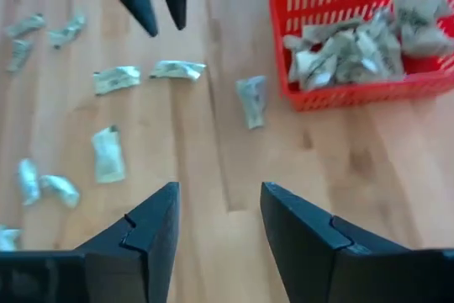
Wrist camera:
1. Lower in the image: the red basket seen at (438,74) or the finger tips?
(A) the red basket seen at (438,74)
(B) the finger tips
B
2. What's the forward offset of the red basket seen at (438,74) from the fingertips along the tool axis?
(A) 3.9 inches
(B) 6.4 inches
A
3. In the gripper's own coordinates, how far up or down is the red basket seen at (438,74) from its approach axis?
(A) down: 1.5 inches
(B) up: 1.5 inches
B
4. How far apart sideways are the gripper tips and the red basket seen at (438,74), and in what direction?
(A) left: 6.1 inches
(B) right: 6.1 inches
B
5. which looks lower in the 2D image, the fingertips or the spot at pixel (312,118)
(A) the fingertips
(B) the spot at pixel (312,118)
A
